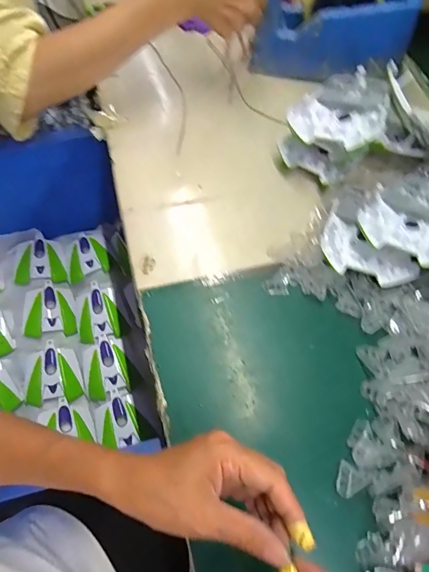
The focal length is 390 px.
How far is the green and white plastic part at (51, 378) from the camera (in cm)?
65.4
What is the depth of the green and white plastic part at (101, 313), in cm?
69.1
